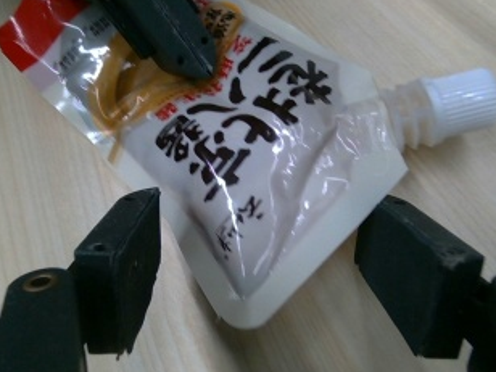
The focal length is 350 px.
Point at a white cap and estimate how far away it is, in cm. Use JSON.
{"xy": [462, 94], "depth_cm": 10.1}
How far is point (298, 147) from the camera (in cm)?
9.7
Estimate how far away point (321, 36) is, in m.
0.138
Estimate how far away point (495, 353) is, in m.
0.058
